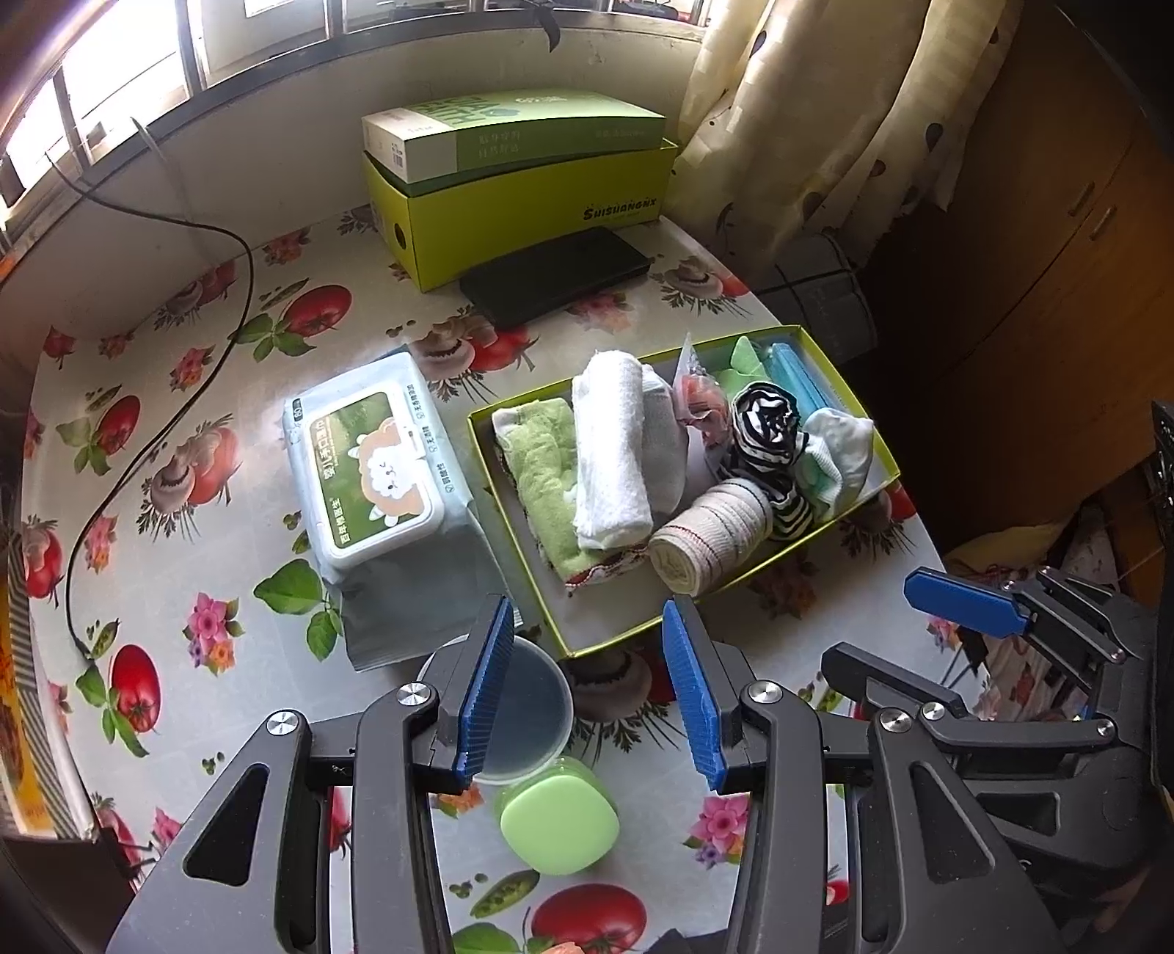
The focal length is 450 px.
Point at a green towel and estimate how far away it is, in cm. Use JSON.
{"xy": [540, 470], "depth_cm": 24.3}
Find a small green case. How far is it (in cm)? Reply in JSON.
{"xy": [558, 823], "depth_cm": 15.8}
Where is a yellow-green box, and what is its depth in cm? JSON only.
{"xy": [529, 206], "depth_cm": 33.0}
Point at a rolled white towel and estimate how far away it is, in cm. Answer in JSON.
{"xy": [610, 448], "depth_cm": 21.7}
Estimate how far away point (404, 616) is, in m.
0.209
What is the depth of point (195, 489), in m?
0.251
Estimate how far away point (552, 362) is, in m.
0.329
